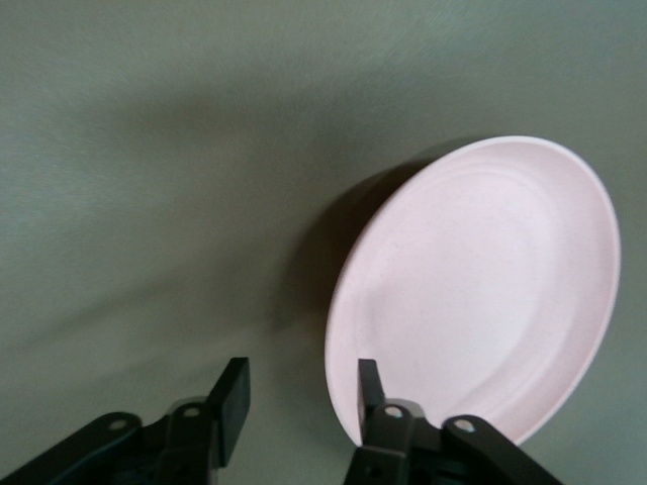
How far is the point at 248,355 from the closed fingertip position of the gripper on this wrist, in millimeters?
49

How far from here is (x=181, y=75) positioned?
0.535 ft

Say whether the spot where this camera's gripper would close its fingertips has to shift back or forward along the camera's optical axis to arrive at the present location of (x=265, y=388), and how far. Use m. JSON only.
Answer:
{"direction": "forward", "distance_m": 0.045}

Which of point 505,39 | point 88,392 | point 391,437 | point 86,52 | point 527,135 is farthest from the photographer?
point 527,135

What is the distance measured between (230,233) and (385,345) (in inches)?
4.24

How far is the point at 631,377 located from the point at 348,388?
276 millimetres

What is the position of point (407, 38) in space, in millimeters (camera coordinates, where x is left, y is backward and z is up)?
(-40, -193, 103)

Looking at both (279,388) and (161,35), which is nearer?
(161,35)

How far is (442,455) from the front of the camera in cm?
10.5

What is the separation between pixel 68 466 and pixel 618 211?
33.4 centimetres

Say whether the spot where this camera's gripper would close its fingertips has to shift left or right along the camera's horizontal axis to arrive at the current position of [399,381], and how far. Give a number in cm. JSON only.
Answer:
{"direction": "right", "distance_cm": 5.4}

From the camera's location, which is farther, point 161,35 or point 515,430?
point 515,430

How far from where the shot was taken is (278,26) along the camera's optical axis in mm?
172

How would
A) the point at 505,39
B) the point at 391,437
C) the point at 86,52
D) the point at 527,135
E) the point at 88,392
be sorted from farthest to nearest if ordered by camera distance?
the point at 527,135
the point at 505,39
the point at 88,392
the point at 86,52
the point at 391,437

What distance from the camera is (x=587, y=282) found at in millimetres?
254

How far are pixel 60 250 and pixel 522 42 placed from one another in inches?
10.00

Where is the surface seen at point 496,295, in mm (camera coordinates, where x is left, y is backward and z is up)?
(-108, -247, -31)

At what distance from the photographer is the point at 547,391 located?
258mm

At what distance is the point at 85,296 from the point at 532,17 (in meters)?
0.268

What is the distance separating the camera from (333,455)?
236mm

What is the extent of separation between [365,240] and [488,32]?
5.26 inches

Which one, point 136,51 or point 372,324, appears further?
point 372,324

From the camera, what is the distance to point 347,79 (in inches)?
7.37

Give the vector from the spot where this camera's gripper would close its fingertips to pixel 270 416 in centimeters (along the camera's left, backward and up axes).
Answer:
(2.1, -5.0, -3.1)

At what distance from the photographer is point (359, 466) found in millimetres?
88

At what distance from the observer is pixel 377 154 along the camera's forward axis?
0.662ft

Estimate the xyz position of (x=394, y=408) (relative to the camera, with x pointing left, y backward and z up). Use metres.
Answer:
(-0.021, -0.118, -0.049)
